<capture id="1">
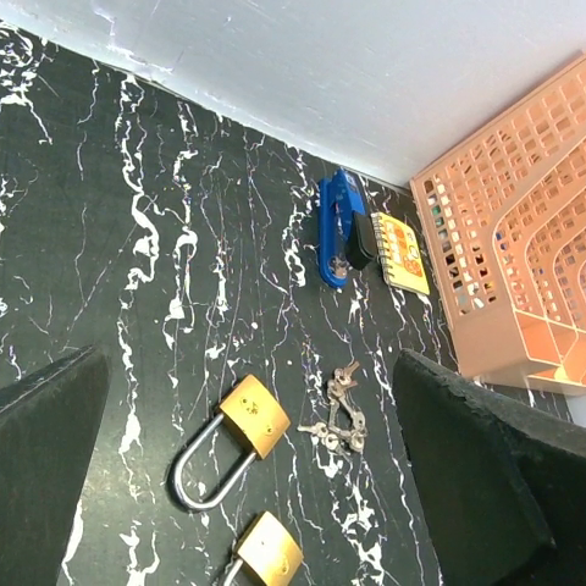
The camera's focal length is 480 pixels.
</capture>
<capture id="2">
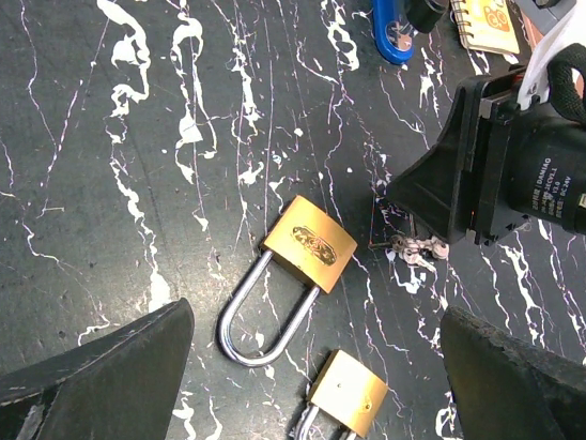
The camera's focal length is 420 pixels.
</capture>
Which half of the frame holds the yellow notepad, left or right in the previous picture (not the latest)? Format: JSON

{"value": "right"}

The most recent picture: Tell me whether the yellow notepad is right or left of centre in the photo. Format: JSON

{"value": "right"}

